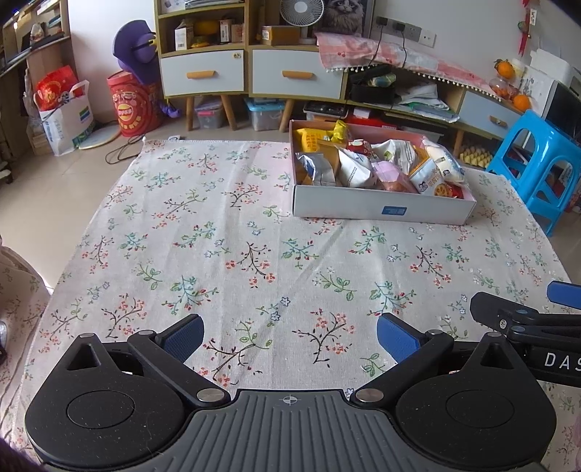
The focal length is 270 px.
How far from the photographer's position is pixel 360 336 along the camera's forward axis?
0.232 m

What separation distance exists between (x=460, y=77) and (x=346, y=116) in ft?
1.868

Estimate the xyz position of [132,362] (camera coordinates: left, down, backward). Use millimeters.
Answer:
(57, 40, -79)

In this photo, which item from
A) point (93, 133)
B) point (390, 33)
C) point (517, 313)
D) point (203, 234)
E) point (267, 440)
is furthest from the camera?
point (93, 133)

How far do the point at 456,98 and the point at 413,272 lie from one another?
3.677 feet

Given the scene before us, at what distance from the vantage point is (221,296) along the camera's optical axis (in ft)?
0.834

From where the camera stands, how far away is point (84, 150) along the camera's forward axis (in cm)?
108.7

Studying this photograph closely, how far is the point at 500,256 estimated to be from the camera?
0.304 metres

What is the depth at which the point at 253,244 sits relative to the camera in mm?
298

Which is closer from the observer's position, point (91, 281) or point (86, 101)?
point (91, 281)

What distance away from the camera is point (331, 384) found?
0.203 m

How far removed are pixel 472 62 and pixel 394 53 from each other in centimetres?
56.2

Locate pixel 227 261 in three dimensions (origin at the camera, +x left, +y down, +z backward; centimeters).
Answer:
(6.7, 1.2, -28.1)

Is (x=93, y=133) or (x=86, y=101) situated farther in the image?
(x=93, y=133)

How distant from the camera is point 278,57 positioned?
0.846 m

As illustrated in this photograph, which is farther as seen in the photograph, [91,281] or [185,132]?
[185,132]

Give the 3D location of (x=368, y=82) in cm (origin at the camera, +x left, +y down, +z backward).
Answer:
(-30.4, -66.7, -89.6)

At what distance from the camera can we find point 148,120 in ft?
3.625

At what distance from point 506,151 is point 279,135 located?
106.4 cm

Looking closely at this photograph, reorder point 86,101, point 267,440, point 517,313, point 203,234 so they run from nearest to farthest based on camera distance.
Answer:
point 267,440
point 517,313
point 203,234
point 86,101

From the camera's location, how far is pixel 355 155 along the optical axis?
1.051 feet

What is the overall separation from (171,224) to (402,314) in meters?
0.282

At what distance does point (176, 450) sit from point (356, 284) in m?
0.246
